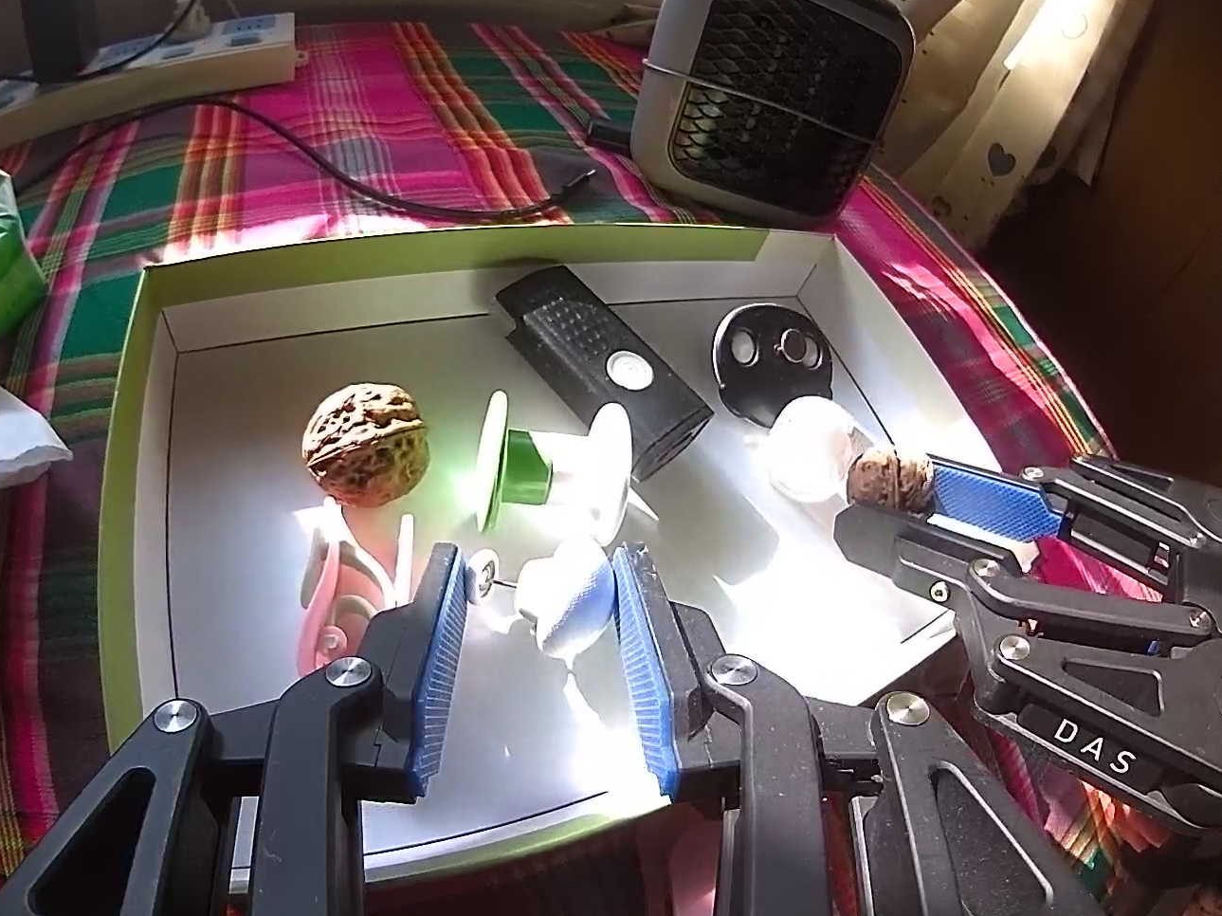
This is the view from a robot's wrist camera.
Question: For the power strip at (255, 50) to be kept by the crop, which half of the frame should be trimmed off, left or right?
Answer: Right.

Question: If the camera rolled a half turn around its lens axis, which side of the image would the power strip at (255, 50) be on, right or left?
Answer: Right.

Question: If the camera may only move in a straight line, which of the walnut at (366, 452) or the power strip at (255, 50) is the shorter trip to bump?
Answer: The walnut.

Question: In top-left-origin pixel coordinates, is the y of the walnut at (366, 452) minus the y of the power strip at (255, 50) positive or negative?
Answer: Positive.

